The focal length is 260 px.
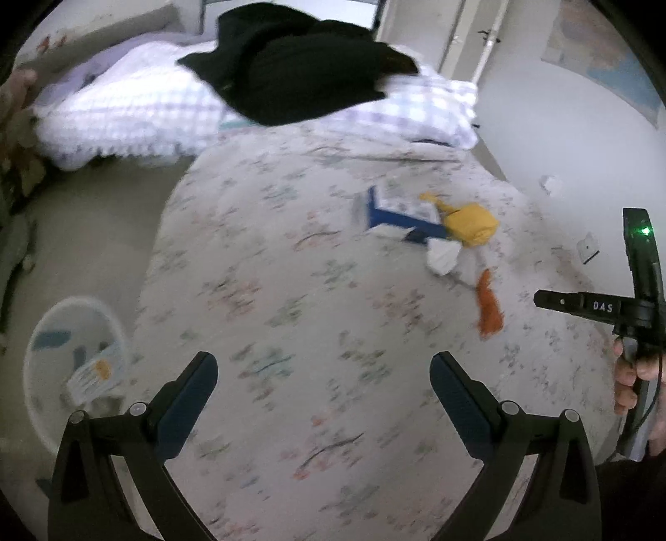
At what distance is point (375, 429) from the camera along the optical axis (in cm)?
16.8

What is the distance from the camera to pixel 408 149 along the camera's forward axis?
31.8 centimetres

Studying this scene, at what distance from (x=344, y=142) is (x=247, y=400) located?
329mm

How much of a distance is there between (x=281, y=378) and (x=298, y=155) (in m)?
0.29

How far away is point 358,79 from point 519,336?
401mm

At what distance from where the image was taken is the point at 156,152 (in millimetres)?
454

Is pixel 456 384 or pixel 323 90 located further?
pixel 323 90

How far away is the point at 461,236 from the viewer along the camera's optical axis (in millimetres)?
293

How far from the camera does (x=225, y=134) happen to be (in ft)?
1.23

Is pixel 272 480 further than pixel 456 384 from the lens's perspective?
Yes

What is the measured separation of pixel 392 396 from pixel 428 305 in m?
0.10

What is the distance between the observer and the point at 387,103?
0.29 metres

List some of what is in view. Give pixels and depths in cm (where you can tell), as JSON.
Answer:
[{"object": "peel", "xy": [488, 306], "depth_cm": 24.7}, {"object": "white trash bin", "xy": [72, 366]}, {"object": "black garment", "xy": [300, 62], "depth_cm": 28.1}]

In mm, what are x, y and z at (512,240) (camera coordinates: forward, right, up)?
(335, 305, 66)

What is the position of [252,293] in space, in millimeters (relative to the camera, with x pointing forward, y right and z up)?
(214, -63, -11)

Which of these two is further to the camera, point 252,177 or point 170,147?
point 170,147

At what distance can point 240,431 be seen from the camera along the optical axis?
6.02 inches

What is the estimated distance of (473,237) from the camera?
293 mm
